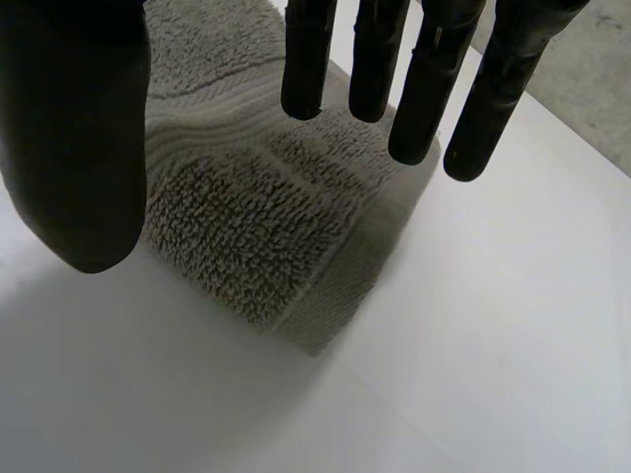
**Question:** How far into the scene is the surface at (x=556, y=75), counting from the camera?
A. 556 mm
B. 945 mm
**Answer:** A. 556 mm

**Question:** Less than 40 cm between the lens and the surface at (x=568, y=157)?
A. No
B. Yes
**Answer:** A. No

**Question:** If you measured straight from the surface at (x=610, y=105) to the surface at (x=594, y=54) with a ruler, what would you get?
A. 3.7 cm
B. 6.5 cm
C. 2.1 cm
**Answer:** B. 6.5 cm

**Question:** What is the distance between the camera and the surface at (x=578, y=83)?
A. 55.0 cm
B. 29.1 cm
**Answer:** A. 55.0 cm

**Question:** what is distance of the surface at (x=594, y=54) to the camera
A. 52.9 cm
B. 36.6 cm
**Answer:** A. 52.9 cm

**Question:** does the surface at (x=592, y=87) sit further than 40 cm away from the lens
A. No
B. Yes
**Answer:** B. Yes

